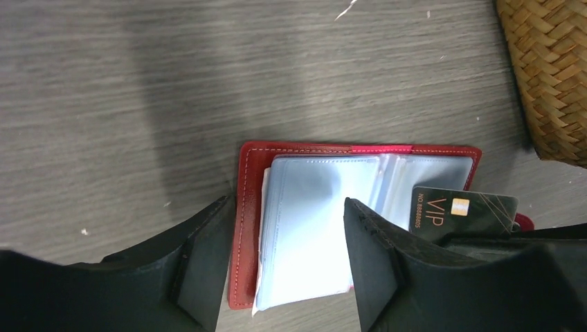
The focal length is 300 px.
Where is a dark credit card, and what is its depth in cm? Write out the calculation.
Pixel: (451, 212)
Endpoints: (461, 235), (465, 191)
Apparent size = sqrt((465 - 461)**2 + (235 - 191)**2) = 44 px
Actual size ~ 2.8 cm
Depth = focal length * actual size / apparent size = 300 * 2.8 / 44 = 19.1 cm
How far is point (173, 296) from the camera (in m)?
0.072
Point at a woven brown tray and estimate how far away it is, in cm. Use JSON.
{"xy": [545, 24], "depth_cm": 14.0}
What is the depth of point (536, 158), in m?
0.227
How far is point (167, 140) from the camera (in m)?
0.129
